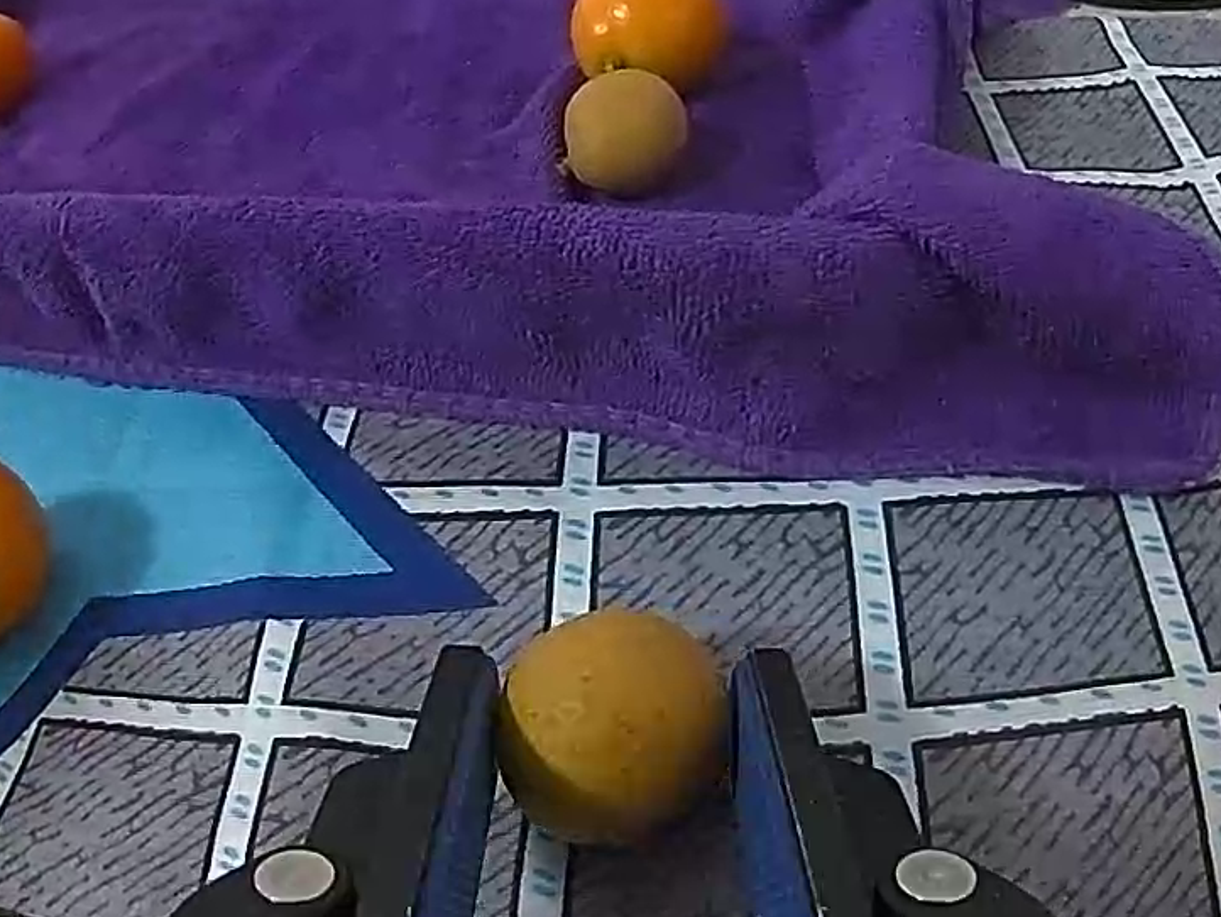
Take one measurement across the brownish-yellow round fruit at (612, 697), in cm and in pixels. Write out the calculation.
True span ≈ 2.6 cm
Edge pixels: (612, 609), (612, 843)
Apparent span = 843 - 609 = 234 px
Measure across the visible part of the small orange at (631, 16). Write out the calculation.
True span ≈ 3.3 cm
Edge pixels: (573, 7), (727, 32)
Apparent span = √((727 - 573)² + (32 - 7)²) = 156 px
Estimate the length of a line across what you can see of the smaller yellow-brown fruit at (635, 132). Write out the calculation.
True span ≈ 2.3 cm
Edge pixels: (563, 132), (687, 132)
Apparent span = 687 - 563 = 124 px
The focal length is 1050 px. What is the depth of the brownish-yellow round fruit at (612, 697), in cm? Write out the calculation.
Depth = focal length · true span / apparent span = 1050 · 2.6 / 234 = 11.7 cm
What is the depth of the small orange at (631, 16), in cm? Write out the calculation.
Depth = focal length · true span / apparent span = 1050 · 3.3 / 156 = 22.2 cm
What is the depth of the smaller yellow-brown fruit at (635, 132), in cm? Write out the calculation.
Depth = focal length · true span / apparent span = 1050 · 2.3 / 124 = 19.5 cm
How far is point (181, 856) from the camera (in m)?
0.121
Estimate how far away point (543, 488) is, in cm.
15.9
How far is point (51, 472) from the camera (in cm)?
17.2
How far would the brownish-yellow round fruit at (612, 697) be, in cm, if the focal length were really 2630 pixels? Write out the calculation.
Depth = focal length · true span / apparent span = 2630 · 2.6 / 234 = 29.2 cm
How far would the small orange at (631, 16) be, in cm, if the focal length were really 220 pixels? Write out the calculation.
Depth = focal length · true span / apparent span = 220 · 3.3 / 156 = 4.7 cm
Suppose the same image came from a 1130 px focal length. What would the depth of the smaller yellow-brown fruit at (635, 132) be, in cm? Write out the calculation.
Depth = focal length · true span / apparent span = 1130 · 2.3 / 124 = 21.0 cm
